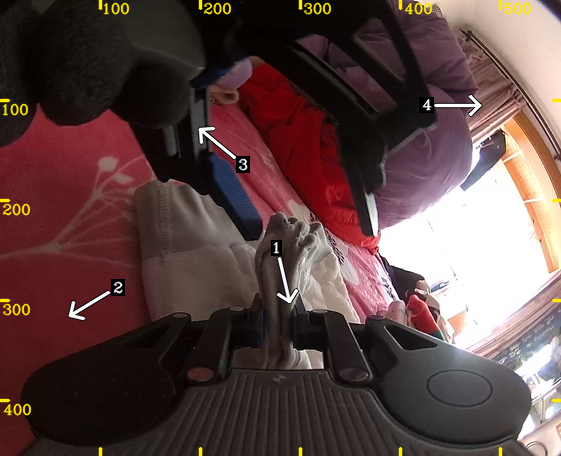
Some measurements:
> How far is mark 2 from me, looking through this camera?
Approximately 9.7 centimeters.
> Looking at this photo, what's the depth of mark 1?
Approximately 10.9 centimeters.
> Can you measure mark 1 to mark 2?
Approximately 11.1 centimeters.
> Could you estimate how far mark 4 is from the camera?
Approximately 149.2 centimeters.
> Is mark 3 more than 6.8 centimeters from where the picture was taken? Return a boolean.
True
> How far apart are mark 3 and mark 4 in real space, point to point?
Approximately 246.1 centimeters.
